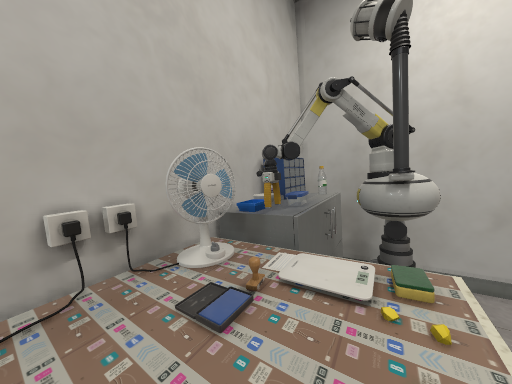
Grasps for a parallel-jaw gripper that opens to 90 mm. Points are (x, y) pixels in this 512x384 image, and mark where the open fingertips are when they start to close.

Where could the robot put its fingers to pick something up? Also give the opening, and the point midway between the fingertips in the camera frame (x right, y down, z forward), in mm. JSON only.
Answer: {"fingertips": [[387, 286], [438, 294]], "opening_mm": 89, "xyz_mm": [346, 218, 427]}

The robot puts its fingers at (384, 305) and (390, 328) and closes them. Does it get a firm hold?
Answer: Yes

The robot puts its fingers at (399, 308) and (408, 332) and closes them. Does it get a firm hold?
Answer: No

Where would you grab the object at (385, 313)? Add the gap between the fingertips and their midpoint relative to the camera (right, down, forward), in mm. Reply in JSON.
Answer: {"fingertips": [[378, 316], [402, 316]], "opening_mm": 40, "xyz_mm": [253, 234, 362]}

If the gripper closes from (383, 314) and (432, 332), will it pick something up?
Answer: No

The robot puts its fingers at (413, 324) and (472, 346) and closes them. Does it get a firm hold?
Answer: Yes

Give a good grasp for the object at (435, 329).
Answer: [[422, 328], [461, 343]]

